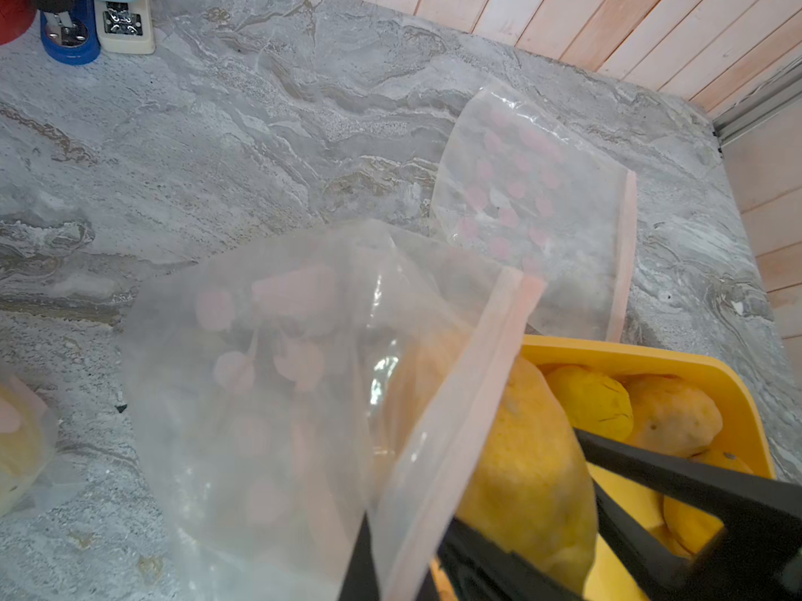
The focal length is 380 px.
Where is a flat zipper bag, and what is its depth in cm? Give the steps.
Position in the image: (530, 195)
Edges: (442, 153), (630, 282)
Span in the image = √((630 - 442)² + (282 - 153)²) = 228 px
Real span ≈ 24.6 cm
Distance from the camera = focal length × real span / span in the image = 380 × 24.6 / 228 = 41.0 cm
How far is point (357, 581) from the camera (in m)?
0.07
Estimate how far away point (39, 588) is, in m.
0.21
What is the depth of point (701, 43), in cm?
49.5
